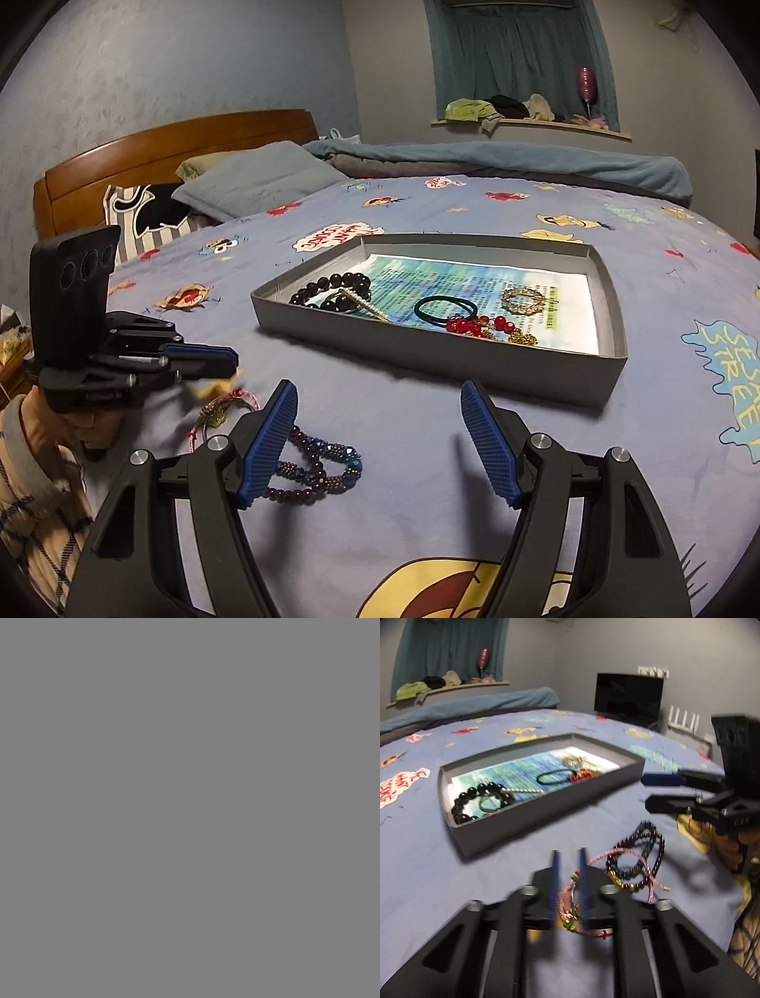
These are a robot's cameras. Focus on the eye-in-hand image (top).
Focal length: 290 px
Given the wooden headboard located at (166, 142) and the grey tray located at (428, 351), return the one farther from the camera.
The wooden headboard

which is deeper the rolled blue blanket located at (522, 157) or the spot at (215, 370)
The rolled blue blanket located at (522, 157)

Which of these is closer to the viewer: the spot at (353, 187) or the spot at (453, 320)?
The spot at (453, 320)

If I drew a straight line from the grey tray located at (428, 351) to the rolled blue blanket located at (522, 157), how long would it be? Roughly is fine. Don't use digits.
One hundred thirteen centimetres

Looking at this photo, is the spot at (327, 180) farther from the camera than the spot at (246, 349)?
Yes

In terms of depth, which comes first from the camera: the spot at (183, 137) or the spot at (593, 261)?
The spot at (593, 261)

